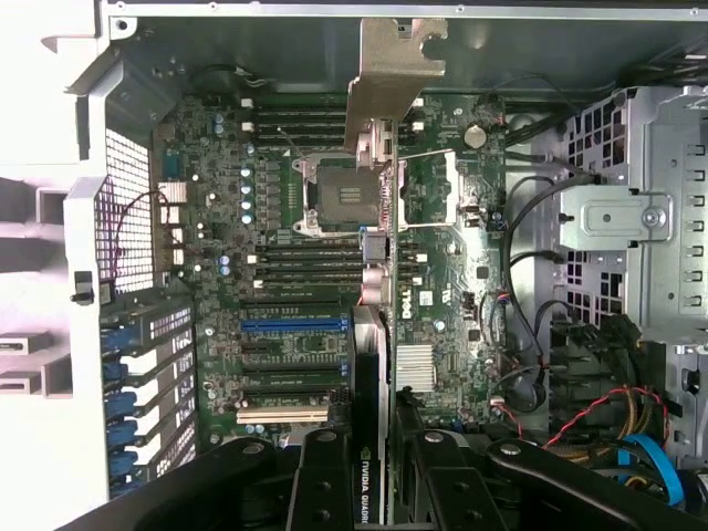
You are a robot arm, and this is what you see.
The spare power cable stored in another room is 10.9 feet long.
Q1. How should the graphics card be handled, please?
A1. Gently, by its edges.

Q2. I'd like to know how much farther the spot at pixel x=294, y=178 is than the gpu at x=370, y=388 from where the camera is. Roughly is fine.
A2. That's about 254 millimetres.

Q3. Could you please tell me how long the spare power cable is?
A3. 10.9 feet

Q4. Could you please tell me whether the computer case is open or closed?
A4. The computer case is open, with its insides exposed.

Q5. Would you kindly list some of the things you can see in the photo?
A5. I can see a green circuit board, a graphics card, memory slots, cables, metal brackets and a black gripper.

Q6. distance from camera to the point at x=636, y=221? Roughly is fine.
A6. Roughly 322 millimetres from the viewpoint.

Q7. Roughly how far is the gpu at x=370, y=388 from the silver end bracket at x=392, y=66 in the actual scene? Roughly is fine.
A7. Straight line: 94 millimetres.

